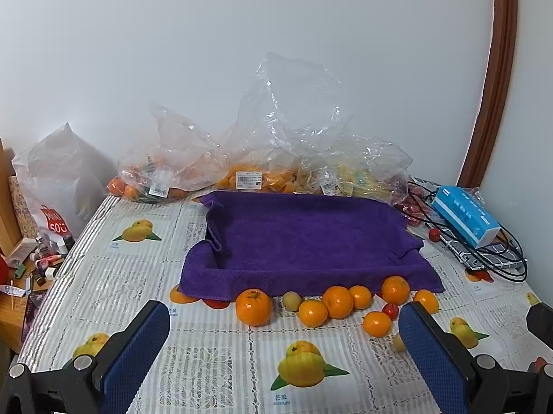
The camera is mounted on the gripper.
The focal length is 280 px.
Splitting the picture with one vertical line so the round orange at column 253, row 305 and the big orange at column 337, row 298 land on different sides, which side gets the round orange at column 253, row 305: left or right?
left

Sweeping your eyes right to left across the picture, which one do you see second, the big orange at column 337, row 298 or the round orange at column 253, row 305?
the round orange

